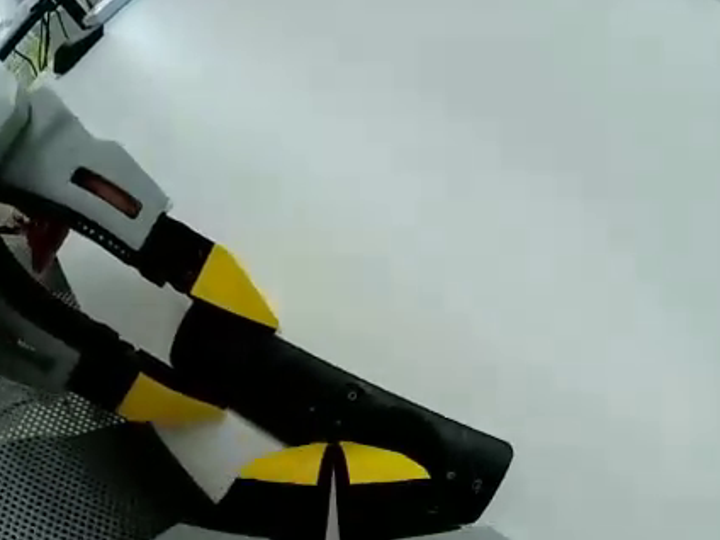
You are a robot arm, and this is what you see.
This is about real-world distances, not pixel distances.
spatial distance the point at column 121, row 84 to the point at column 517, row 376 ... 0.402 m
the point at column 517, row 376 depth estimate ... 0.134 m
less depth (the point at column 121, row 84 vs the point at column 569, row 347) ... the point at column 569, row 347
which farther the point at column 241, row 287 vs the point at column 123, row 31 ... the point at column 123, row 31
